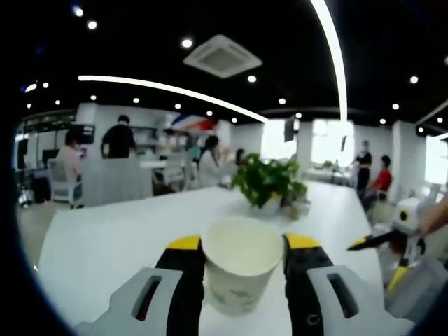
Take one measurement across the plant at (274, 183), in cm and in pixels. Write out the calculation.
True span ≈ 35.5 cm
Edge pixels: (235, 175), (305, 191)
Apparent span = √((305 - 235)² + (191 - 175)²) = 72 px
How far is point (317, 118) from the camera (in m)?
4.761
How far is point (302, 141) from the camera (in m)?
5.180
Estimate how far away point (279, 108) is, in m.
4.854
